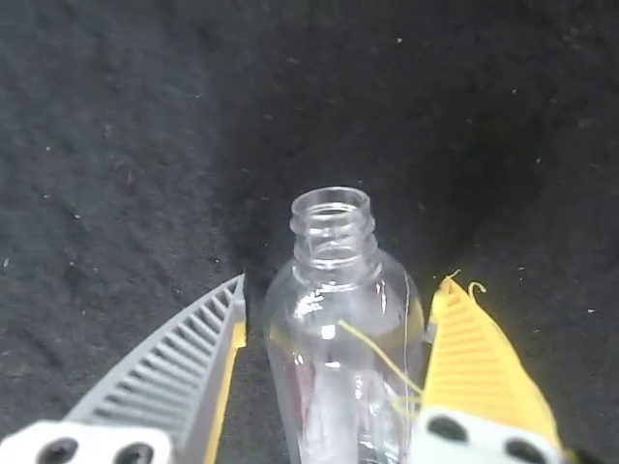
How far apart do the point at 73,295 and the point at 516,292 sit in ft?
0.453

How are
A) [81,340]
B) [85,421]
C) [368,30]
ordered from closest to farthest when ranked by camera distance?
1. [85,421]
2. [368,30]
3. [81,340]

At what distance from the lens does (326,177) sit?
12.1cm

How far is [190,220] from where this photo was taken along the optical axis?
12.7 centimetres

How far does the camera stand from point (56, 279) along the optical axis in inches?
5.34

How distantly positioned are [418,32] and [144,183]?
0.266ft

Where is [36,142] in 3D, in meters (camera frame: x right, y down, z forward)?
(-0.070, -0.022, 0.118)

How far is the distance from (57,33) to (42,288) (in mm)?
76

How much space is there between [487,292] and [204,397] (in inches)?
3.66

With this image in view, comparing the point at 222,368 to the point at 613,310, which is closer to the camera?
the point at 222,368

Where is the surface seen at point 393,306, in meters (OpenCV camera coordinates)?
(0.025, 0.021, 0.116)

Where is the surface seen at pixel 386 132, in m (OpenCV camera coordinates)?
(0.023, -0.025, 0.116)

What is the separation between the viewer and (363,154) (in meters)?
0.119

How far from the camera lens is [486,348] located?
9.9 cm

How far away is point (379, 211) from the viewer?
126 millimetres

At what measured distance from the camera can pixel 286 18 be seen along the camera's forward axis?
0.105 meters

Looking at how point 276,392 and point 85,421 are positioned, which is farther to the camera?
point 276,392

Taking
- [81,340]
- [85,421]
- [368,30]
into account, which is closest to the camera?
[85,421]

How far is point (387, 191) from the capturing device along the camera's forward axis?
4.85 inches

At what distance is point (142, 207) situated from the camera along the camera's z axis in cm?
12.5

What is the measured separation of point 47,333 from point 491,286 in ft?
0.470

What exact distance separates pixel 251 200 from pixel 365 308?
0.142 feet

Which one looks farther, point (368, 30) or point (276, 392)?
point (276, 392)
